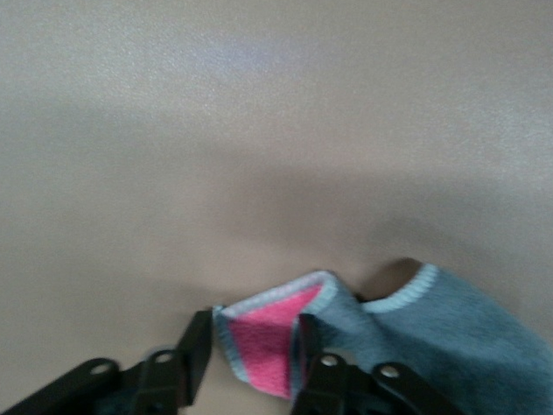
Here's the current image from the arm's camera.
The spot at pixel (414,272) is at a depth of 0.150 m.
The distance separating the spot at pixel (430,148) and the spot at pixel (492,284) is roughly 0.067 m.
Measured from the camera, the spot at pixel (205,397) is 0.171 m away.
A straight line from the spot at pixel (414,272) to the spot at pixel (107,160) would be 0.145 m long.
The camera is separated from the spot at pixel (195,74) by 0.140 m.
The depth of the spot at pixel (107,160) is 0.149 m.
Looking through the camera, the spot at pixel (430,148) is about 0.139 m away.
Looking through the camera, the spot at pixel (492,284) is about 0.148 m away.
